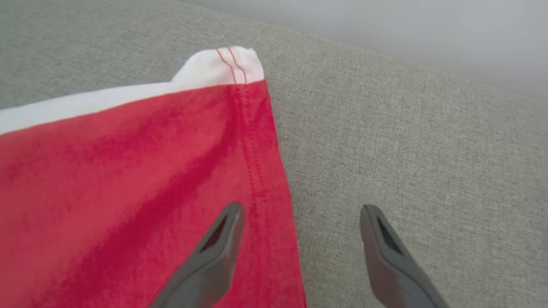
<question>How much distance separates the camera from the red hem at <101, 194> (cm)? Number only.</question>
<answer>14.6</answer>
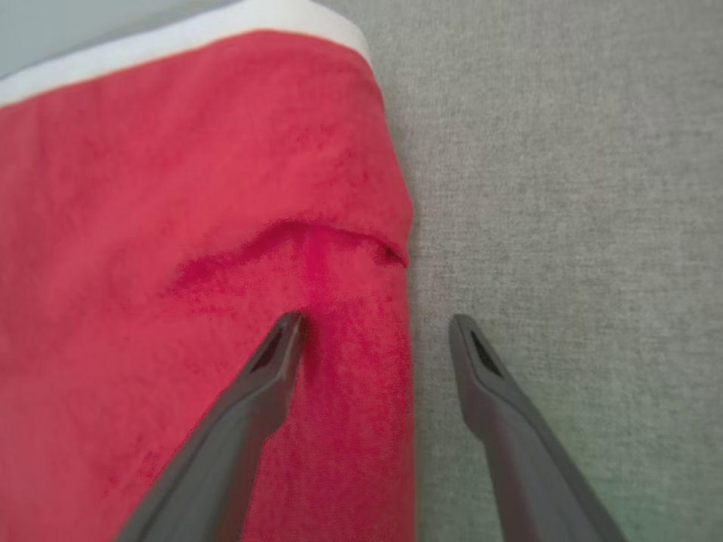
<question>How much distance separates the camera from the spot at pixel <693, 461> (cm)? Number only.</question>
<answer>7.9</answer>
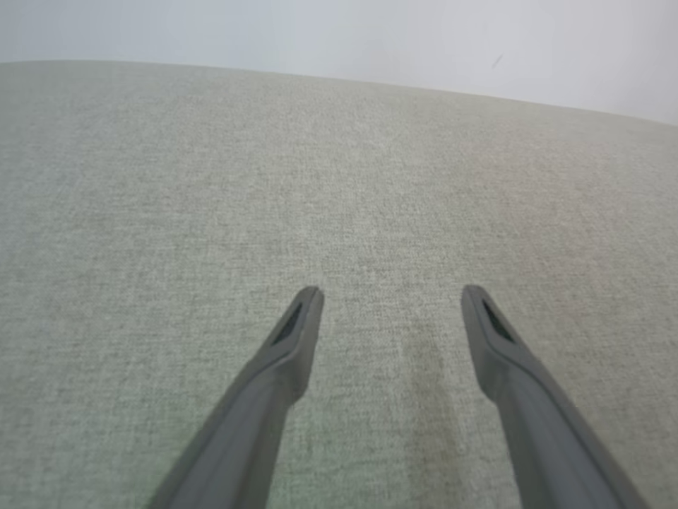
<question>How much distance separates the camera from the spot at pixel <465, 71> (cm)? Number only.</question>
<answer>50.7</answer>
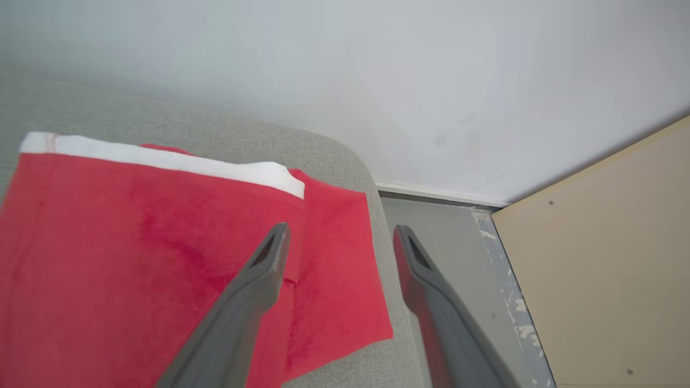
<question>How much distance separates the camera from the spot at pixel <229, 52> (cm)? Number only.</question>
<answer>33.9</answer>
